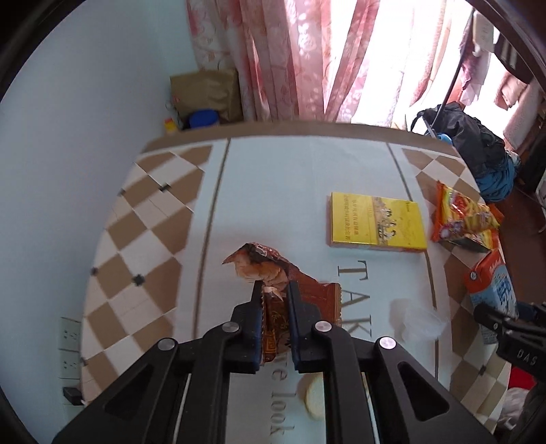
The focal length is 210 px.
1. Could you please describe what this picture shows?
A dark gripper reaches over a table with a checked border, on which there are a brown crumpled item, a yellow block-like object and some other small items, with pink curtains behind.
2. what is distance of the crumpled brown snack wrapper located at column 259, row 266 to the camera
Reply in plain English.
I'd say 14 cm.
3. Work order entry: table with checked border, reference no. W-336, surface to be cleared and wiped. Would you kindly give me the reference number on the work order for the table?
The reference number for the table is W-336.
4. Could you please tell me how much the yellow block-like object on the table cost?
I'm sorry, but the photo can't tell me its price.
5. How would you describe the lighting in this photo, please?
Bright daylight from the window behind
